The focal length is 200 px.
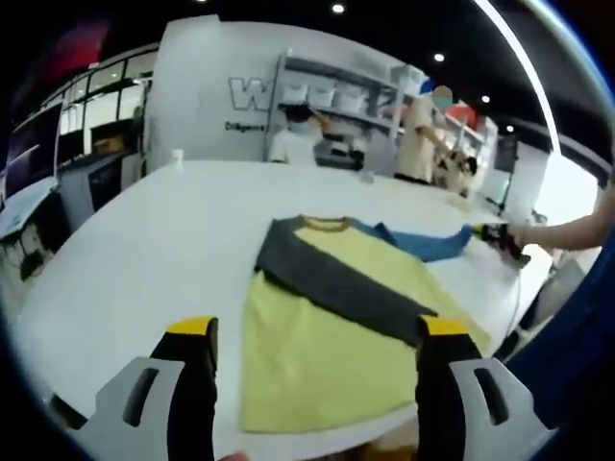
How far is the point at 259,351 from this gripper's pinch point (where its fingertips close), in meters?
0.122

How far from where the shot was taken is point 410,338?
228mm

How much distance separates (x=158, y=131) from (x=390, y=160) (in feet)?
10.017

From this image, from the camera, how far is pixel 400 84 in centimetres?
204.9

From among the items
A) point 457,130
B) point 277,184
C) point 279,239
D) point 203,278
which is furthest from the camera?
point 457,130

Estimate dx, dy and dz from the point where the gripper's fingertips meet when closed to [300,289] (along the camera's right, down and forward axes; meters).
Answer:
(-0.015, 0.034, 0.158)

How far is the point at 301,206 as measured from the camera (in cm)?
59.1

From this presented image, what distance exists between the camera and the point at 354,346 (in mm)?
217

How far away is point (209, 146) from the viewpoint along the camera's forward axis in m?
2.335

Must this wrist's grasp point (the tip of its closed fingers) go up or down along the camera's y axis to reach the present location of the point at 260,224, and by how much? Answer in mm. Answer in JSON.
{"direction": "up", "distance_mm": 63}

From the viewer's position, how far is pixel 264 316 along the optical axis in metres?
0.236

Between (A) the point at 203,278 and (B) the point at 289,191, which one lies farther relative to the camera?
(B) the point at 289,191

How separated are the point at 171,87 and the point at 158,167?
1110 millimetres

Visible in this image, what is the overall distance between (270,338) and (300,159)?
67.89 inches

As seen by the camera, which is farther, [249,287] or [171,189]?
[171,189]

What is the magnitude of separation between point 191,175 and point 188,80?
224.0 centimetres

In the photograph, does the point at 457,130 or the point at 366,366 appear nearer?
the point at 366,366

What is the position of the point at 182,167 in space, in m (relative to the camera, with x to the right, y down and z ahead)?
(-0.651, -0.311, 0.834)

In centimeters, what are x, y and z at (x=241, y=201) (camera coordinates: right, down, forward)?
(-20.3, -8.2, 55.7)

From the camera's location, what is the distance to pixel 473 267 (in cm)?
43.1

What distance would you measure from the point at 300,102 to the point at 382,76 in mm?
1708

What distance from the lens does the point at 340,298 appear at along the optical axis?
0.284 m

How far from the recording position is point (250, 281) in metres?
0.292

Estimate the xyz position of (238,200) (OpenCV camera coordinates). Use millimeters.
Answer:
(-213, -85, 558)

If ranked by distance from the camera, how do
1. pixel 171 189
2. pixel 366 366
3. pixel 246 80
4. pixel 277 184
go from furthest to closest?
pixel 246 80 > pixel 277 184 > pixel 171 189 > pixel 366 366

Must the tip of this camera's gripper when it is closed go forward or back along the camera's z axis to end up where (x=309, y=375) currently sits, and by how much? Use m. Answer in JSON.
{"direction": "forward", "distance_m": 0.052}

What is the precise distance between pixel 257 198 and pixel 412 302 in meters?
0.495
